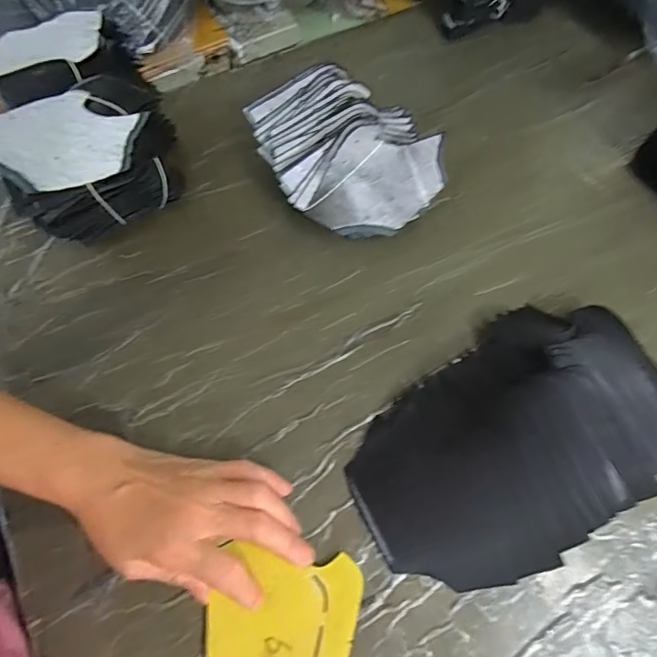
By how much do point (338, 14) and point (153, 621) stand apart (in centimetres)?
76.9

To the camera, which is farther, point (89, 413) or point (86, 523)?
point (89, 413)

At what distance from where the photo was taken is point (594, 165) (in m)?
0.483

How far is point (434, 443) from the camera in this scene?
34.4cm

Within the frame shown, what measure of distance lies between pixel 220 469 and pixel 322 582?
0.346ft

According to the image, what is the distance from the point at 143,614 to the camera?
0.339 metres

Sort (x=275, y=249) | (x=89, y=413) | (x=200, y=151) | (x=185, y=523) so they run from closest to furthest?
(x=185, y=523) < (x=89, y=413) < (x=275, y=249) < (x=200, y=151)

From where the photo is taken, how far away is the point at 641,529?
347mm

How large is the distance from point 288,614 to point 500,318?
28.0cm

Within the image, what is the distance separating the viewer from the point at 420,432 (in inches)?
13.91

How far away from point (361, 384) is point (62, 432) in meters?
0.221

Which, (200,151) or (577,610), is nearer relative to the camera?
(577,610)

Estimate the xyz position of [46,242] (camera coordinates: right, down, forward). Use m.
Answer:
(-0.266, -0.086, 0.452)

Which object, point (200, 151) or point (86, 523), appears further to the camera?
point (200, 151)

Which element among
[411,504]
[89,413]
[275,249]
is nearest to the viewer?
[411,504]

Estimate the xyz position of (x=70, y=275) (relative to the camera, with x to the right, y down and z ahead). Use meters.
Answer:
(-0.238, -0.053, 0.443)

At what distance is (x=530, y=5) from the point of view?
56.6cm

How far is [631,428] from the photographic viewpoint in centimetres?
32.2

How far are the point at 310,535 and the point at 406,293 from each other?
0.706 ft

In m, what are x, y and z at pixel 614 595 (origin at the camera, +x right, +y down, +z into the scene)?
(0.205, 0.186, 0.333)

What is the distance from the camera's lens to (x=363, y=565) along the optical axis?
34.6 centimetres

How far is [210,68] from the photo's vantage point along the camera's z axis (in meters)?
0.582
